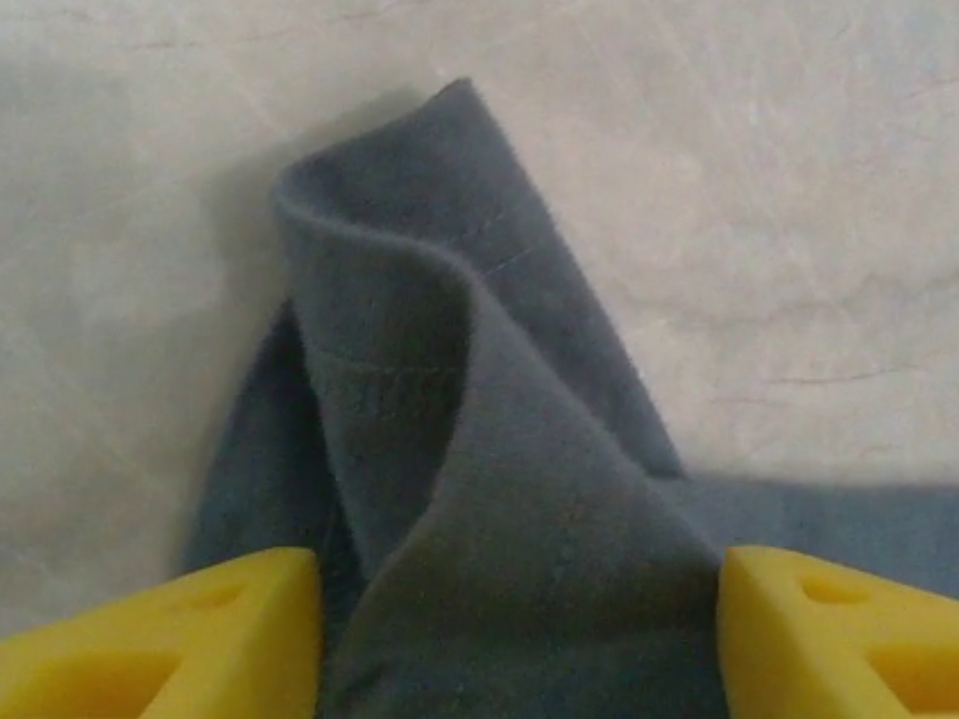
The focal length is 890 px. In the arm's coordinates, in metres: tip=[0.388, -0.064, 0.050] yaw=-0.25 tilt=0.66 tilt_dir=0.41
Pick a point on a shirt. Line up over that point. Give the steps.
Shirt: at (481, 393)
Going straight down, the gripper lands at: (520, 596)
Offset right in the picture ≈ -0.004 m
Offset up in the picture ≈ 0.022 m
Picture right, in the arm's axes = (cos(yaw), sin(yaw)) = (cos(-0.25), sin(-0.25)) = (0.969, -0.247)
Picture up, in the arm's axes = (-sin(yaw), cos(yaw)) = (0.247, 0.969)
Move = offset right * picture right + offset up * picture up = -0.004 * (0.969, -0.247) + 0.022 * (0.247, 0.969) = (0.002, 0.022) m
Goal = tip + move = (0.388, -0.064) + (0.002, 0.022) = (0.390, -0.042) m
Distance to move = sqrt(0.002^2 + 0.022^2) = 0.022 m
Lined up before moving (within 0.02 m)? 0.022 >= 0.02, so no
